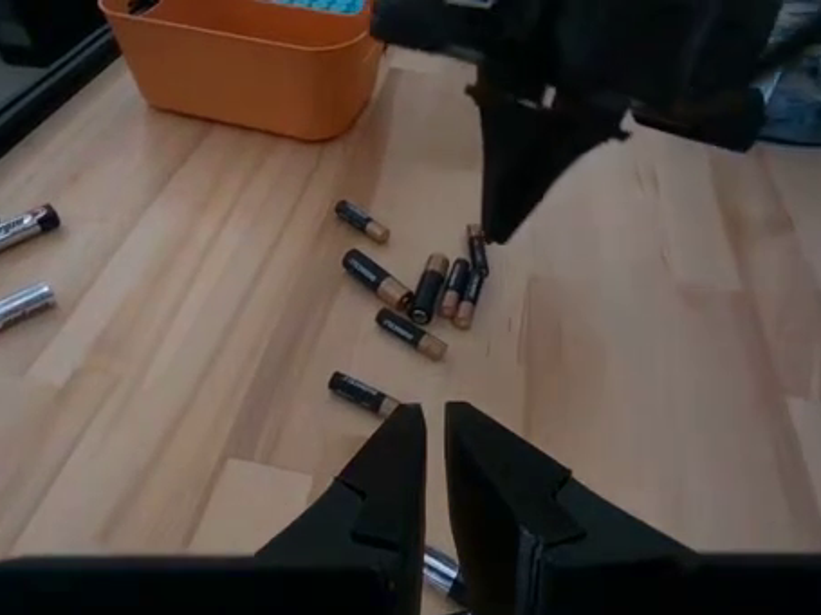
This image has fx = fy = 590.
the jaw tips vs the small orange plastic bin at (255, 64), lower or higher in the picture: lower
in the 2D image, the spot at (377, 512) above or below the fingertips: below
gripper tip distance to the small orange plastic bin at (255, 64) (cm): 37.1
